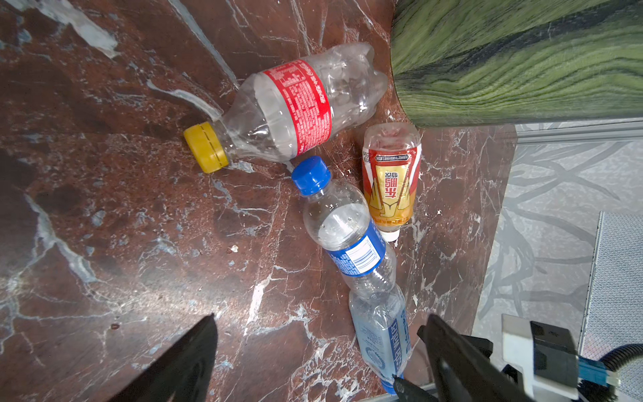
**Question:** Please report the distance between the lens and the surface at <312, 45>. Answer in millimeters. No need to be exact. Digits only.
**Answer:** 218

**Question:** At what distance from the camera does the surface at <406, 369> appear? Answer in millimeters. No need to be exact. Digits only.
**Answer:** 414

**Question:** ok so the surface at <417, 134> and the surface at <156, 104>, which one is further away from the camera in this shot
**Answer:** surface at <417, 134>

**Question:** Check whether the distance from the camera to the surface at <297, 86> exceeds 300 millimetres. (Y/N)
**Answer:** N.

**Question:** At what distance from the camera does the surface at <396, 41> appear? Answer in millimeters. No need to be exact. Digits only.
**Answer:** 280

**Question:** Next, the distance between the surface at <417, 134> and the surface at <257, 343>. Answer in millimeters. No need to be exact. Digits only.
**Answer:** 243

